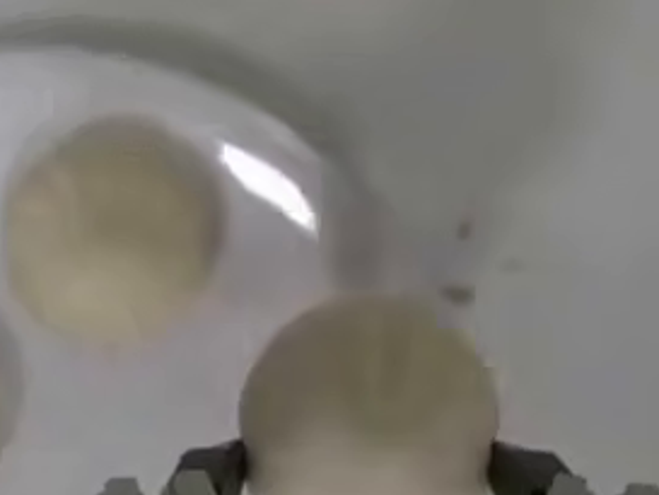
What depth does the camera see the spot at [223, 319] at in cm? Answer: 32.9
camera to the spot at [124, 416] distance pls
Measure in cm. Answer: 31.9
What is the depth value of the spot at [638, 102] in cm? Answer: 38.1
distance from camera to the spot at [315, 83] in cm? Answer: 34.8
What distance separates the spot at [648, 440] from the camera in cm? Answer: 37.0
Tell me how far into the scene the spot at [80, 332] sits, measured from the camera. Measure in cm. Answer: 28.3
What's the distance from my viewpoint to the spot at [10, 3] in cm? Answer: 32.2
